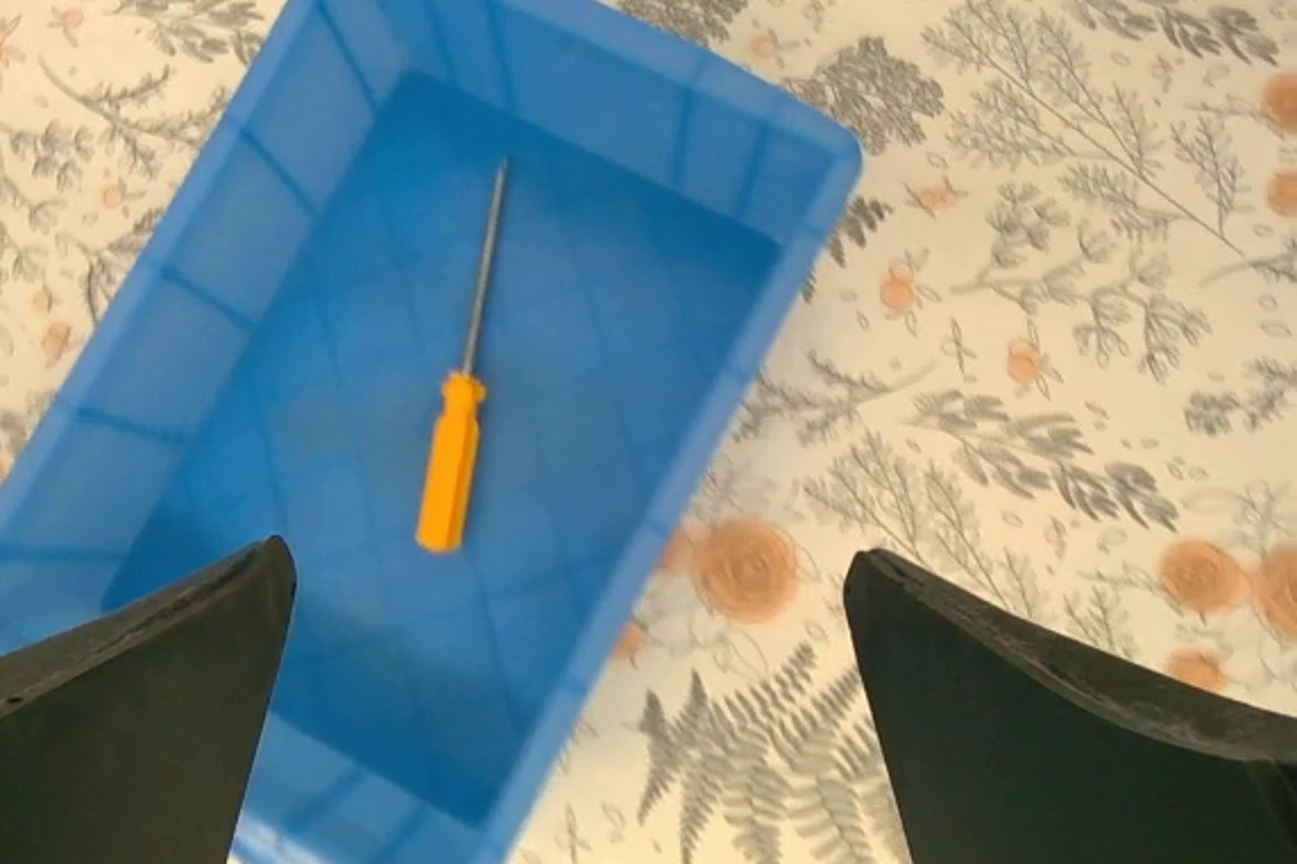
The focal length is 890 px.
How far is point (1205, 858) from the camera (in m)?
0.065
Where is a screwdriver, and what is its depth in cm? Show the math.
Position in the image: (452, 463)
Edges: (438, 553), (497, 170)
Span in pixels = sqrt((497 - 438)^2 + (553 - 170)^2) = 388 px
True span ≈ 16.1 cm
Depth = focal length * true span / span in pixels = 890 * 16.1 / 388 = 36.9 cm
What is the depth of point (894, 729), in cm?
12.8
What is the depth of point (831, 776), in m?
0.341
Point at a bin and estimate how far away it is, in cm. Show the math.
Position in the image: (735, 146)
Edges: (127, 279), (659, 553)
Span in pixels = sqrt((659 - 127)^2 + (553 - 279)^2) = 598 px
True span ≈ 19.8 cm
Depth = focal length * true span / span in pixels = 890 * 19.8 / 598 = 29.5 cm
